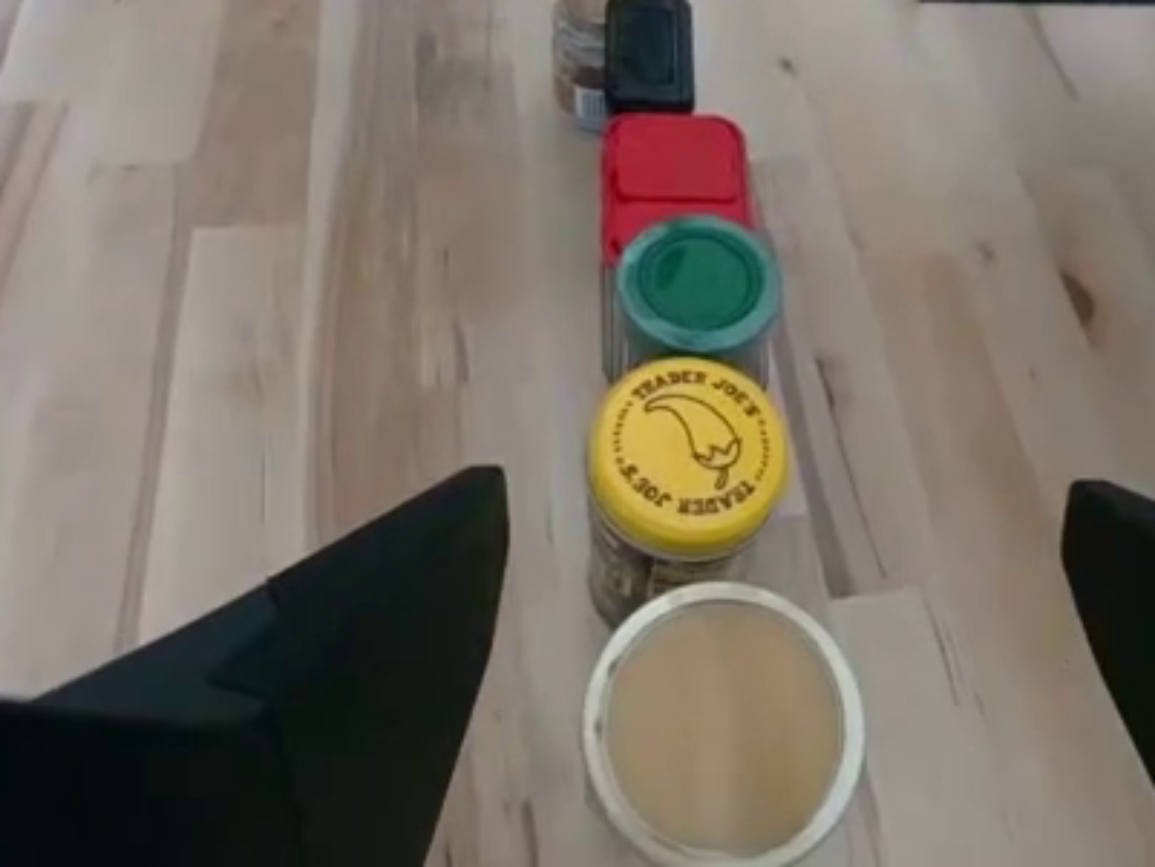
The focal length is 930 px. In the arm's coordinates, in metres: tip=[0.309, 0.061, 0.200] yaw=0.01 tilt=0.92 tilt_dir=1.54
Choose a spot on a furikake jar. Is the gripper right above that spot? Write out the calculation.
Furikake jar: pixel (727, 730)
Where the gripper would land: (727, 701)
Gap right in the image: about 0.000 m
Gap up in the image: about -0.005 m
Image right, in the arm's axes = (cos(yaw), sin(yaw)) = (cos(0.01), sin(0.01)) = (1.000, 0.010)
Image up, in the arm's axes = (-sin(yaw), cos(yaw)) = (-0.010, 1.000)
Move = gap right * image right + gap up * image up = 0.000 * (1.000, 0.010) + (-0.005) * (-0.010, 1.000) = (0.000, -0.005) m
Goal = tip + move = (0.309, 0.061) + (0.000, -0.005) = (0.309, 0.056) m
Distance to move = sqrt(0.000^2 + (-0.005)^2) = 0.005 m
Lined up (within 0.02 m)? 0.005 < 0.02, so yes
